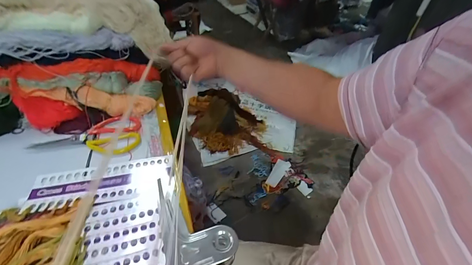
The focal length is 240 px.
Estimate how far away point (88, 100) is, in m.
0.533
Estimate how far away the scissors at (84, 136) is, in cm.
50.8
